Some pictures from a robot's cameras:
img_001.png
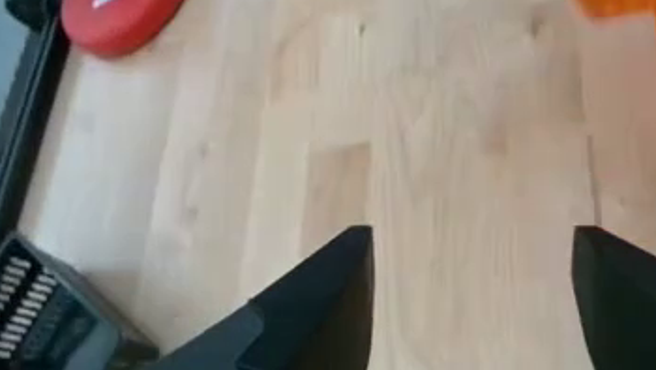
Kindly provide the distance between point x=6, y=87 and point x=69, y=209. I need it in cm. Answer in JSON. {"estimate_cm": 196.3}
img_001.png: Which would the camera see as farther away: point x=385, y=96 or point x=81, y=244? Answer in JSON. {"estimate": "point x=81, y=244"}
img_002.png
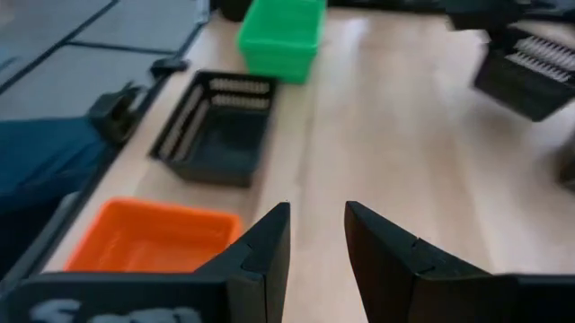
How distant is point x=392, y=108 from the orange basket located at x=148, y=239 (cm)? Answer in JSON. {"estimate_cm": 35.0}
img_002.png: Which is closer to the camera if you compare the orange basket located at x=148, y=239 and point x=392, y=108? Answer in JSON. {"estimate": "orange basket located at x=148, y=239"}
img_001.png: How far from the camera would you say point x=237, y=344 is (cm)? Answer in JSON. {"estimate_cm": 6.7}
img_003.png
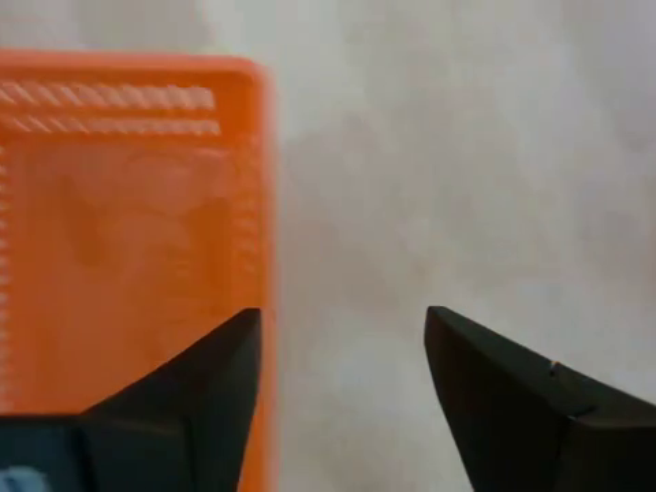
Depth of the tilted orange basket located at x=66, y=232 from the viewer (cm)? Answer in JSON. {"estimate_cm": 16.8}
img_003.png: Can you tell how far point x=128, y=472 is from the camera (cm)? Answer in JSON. {"estimate_cm": 4.1}
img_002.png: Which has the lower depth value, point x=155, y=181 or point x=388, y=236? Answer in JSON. {"estimate": "point x=388, y=236"}
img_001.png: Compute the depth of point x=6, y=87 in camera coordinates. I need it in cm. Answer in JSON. {"estimate_cm": 225.5}
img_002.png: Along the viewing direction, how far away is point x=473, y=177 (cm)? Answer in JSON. {"estimate_cm": 33.9}
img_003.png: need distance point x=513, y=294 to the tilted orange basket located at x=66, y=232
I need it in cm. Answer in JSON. {"estimate_cm": 19.2}
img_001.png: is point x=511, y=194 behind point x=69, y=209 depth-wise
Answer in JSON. {"estimate": false}
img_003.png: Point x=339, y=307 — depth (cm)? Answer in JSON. {"estimate_cm": 19.1}
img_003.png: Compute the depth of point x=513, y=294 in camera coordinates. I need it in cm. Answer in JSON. {"estimate_cm": 20.5}
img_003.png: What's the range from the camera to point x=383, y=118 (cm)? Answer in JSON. {"estimate_cm": 19.0}
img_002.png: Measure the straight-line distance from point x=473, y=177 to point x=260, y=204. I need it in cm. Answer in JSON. {"estimate_cm": 25.1}
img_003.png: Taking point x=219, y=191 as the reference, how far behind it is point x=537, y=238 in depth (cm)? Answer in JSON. {"estimate_cm": 2.7}
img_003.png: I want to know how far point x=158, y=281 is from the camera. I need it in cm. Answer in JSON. {"estimate_cm": 17.6}
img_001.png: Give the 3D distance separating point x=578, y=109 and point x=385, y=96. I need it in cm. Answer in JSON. {"estimate_cm": 13.0}
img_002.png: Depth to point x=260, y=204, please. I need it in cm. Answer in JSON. {"estimate_cm": 31.5}
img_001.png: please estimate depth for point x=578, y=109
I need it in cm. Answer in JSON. {"estimate_cm": 33.0}
